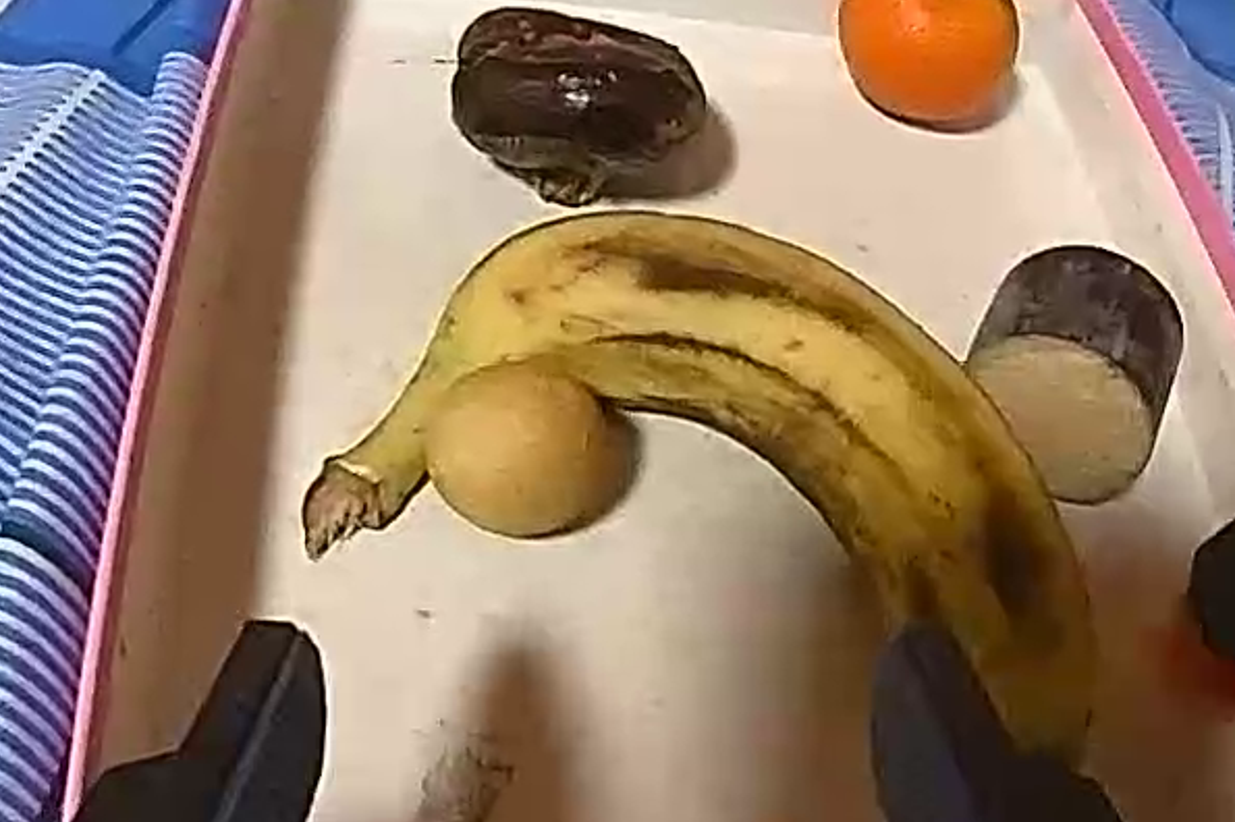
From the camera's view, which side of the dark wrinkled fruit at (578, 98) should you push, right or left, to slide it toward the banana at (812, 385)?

left

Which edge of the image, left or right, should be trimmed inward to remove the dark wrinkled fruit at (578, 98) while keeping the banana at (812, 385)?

left

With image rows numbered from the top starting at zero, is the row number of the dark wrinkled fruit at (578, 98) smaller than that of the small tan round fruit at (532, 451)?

yes

